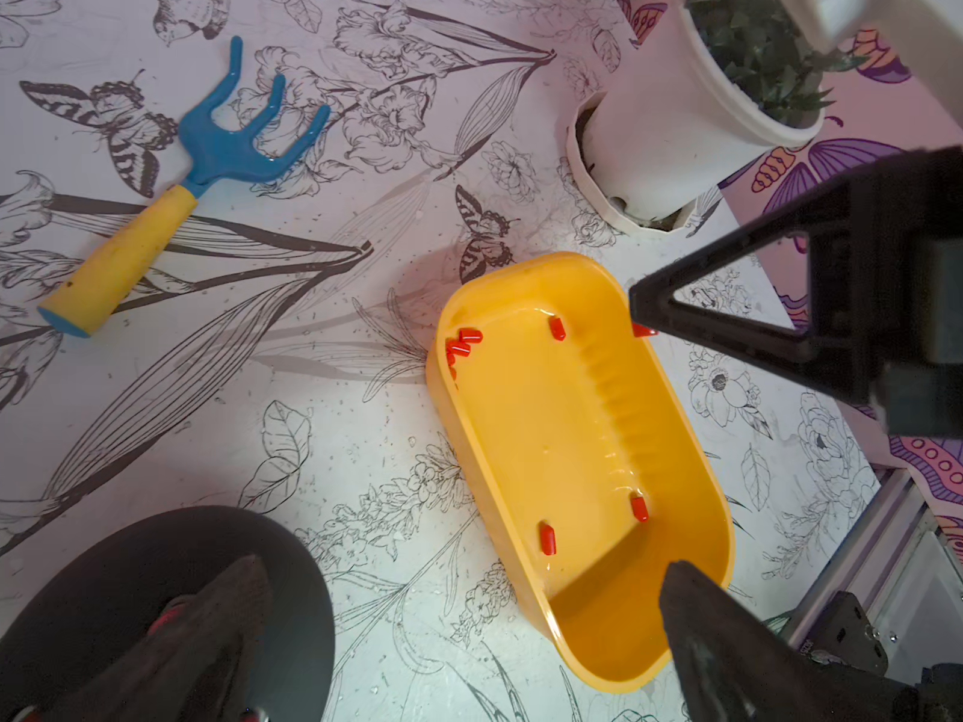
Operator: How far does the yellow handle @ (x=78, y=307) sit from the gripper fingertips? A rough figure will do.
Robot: It's 25 cm.
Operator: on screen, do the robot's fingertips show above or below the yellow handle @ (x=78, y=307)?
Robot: The robot's fingertips appear below the yellow handle @ (x=78, y=307) in the shot.
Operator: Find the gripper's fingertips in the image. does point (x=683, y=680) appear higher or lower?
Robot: Point (x=683, y=680) is lower in the image.
